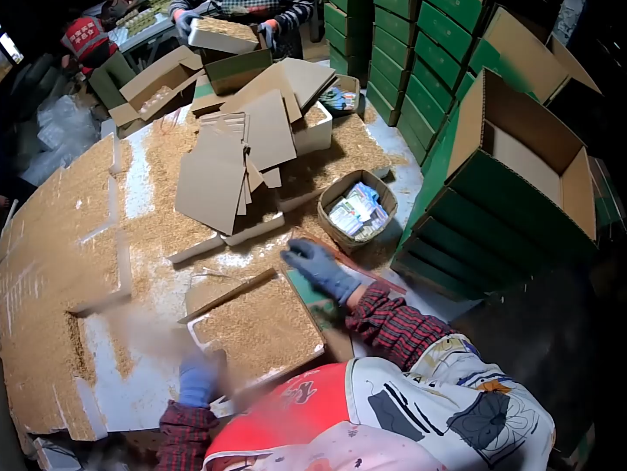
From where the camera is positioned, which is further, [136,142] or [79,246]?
[136,142]

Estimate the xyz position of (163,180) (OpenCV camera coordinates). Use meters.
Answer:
(-0.538, -0.204, 0.840)

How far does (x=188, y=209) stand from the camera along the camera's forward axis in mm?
715

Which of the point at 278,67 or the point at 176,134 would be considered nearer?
the point at 278,67

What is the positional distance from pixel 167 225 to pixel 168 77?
1.380m

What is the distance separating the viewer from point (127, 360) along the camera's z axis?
625mm

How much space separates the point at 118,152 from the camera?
87.0 cm

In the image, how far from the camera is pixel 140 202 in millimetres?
825

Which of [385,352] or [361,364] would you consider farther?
[385,352]

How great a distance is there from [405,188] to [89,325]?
47.58 inches

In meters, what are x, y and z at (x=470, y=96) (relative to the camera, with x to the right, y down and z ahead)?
(0.236, -0.205, 0.303)

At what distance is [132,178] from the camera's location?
34.03 inches

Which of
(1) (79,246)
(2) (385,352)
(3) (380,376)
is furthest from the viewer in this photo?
(1) (79,246)

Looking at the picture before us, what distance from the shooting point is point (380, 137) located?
89.8 cm

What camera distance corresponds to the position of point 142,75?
130.9cm

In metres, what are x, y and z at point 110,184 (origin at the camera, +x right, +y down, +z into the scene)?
(-0.772, -0.206, 0.790)

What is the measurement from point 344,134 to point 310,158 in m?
0.140

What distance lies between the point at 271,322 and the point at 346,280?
0.181 m

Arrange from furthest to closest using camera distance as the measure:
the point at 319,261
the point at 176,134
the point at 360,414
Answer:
1. the point at 176,134
2. the point at 319,261
3. the point at 360,414

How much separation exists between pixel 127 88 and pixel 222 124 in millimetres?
1398

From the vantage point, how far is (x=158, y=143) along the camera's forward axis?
0.903m

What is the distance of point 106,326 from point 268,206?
704 millimetres

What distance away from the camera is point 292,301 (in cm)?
53.9
